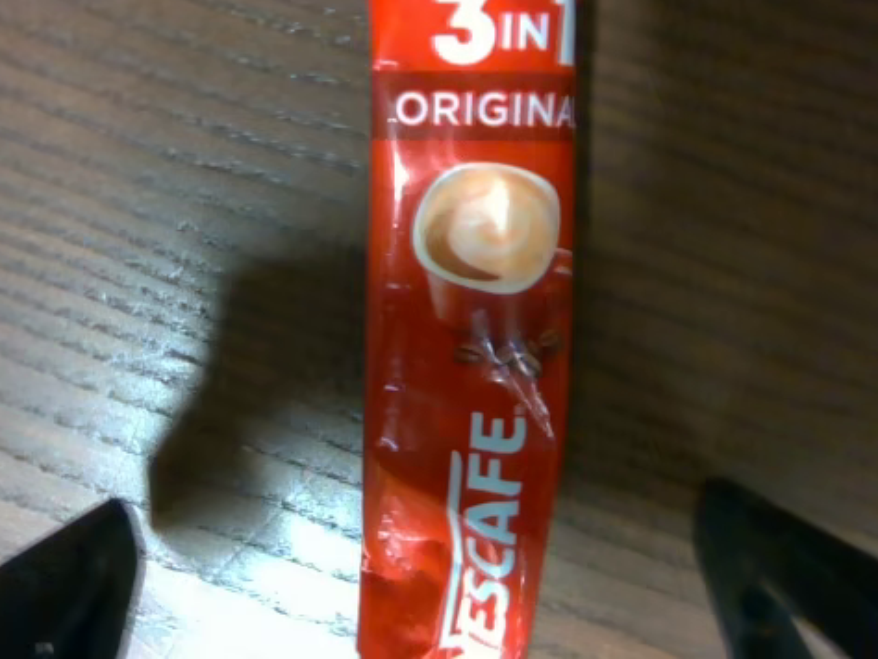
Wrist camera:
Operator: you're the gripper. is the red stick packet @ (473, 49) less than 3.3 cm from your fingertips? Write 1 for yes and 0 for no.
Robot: 0
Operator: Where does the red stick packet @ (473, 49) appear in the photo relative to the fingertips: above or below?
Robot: above
